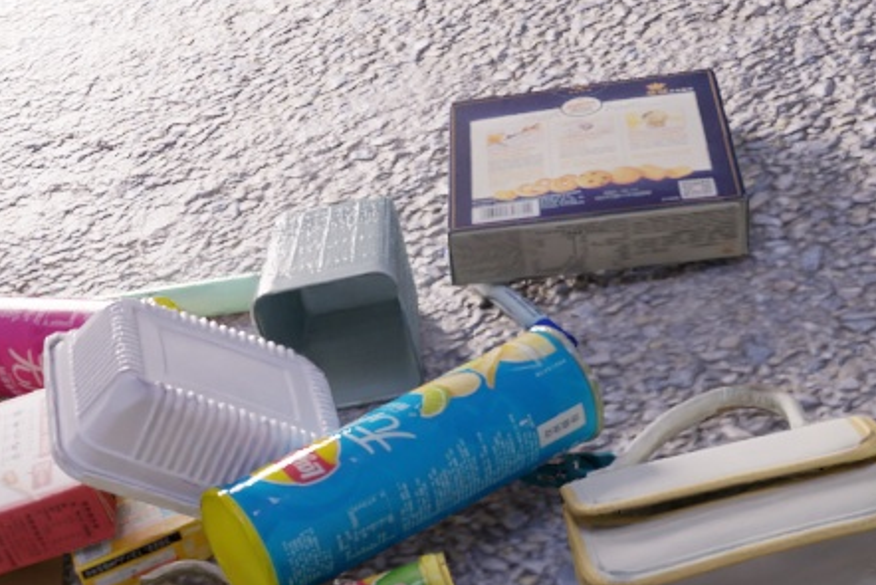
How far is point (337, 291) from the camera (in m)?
1.075
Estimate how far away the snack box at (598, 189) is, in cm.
117.3
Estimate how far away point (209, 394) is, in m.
0.975
